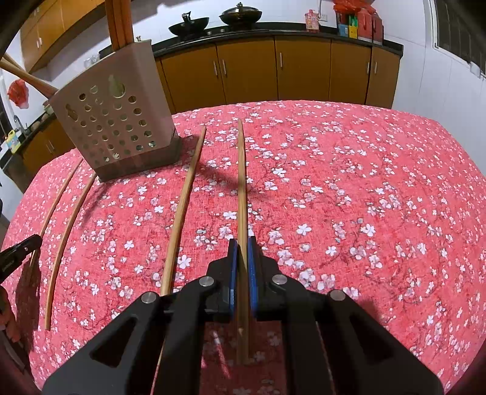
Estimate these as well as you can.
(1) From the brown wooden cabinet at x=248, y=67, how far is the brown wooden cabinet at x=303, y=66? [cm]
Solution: approx. 38.6 centimeters
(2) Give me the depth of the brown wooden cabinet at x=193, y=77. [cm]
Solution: approx. 103.7 centimeters
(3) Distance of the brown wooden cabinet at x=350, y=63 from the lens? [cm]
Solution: approx. 95.0 centimeters
